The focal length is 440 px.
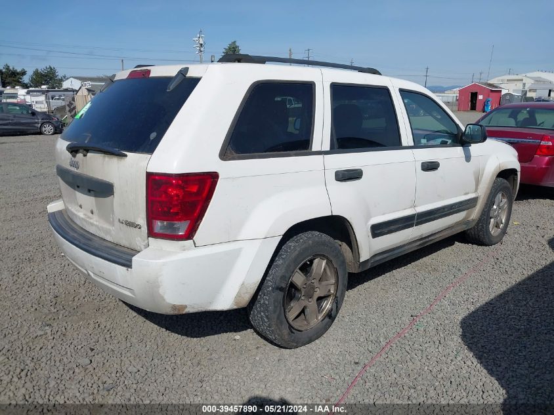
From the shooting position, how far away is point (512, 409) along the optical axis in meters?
2.56

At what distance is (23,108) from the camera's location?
62.7ft

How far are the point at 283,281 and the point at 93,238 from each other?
1.29 m

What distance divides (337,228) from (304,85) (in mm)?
1092

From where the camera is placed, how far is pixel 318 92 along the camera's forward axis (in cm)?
316

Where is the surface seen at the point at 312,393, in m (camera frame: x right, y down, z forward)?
(0.21, 1.14, 2.70)

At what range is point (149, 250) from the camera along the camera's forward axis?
253 cm

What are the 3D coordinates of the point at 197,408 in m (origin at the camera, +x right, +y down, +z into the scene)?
(-0.46, 1.17, 2.57)

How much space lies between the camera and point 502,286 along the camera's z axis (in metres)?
4.18

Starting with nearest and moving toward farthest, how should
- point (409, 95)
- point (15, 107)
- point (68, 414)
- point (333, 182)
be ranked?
point (68, 414) < point (333, 182) < point (409, 95) < point (15, 107)

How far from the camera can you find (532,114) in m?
7.73

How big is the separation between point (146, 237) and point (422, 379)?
1946 millimetres

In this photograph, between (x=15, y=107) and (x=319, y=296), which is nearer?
(x=319, y=296)

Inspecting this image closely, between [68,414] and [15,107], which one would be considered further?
[15,107]

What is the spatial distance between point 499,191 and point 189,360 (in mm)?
3929

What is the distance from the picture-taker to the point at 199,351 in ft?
10.2

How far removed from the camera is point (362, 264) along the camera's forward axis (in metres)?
3.50

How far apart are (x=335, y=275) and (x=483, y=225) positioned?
255 centimetres

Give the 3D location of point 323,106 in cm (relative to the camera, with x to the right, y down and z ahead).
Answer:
(34, -73, 316)

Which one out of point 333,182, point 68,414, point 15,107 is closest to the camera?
point 68,414

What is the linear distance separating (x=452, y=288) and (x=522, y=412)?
64.5 inches

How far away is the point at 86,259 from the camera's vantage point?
2837 millimetres

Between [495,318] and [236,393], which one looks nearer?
[236,393]
